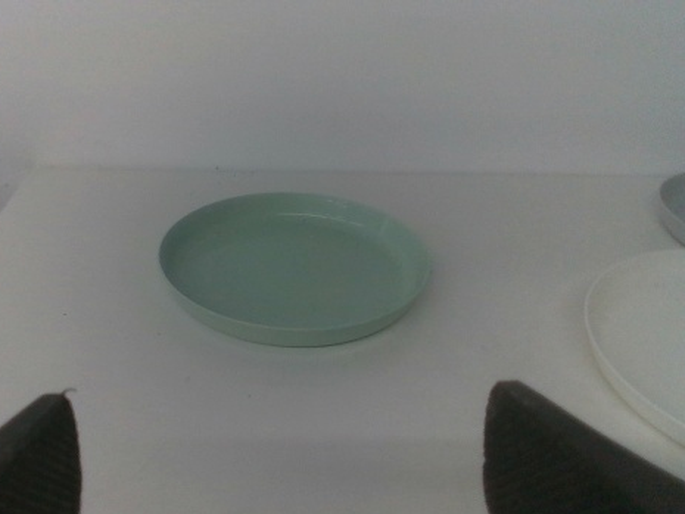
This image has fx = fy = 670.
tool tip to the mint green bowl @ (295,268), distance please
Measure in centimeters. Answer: 35.9
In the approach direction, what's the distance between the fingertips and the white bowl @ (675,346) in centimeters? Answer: 26.1
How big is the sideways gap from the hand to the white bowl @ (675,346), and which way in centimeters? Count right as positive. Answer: +24.8
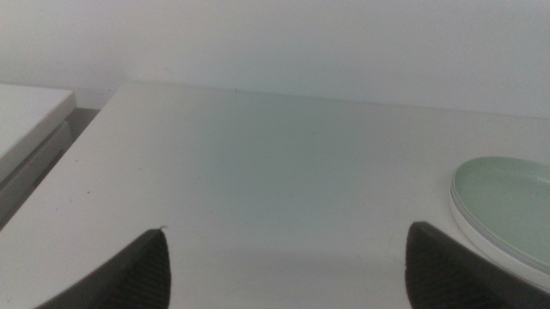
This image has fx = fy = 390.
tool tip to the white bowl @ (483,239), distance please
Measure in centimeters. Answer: 30.9
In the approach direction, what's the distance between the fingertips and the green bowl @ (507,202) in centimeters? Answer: 29.0
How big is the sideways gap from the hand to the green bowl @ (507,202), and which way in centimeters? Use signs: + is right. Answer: +25.7
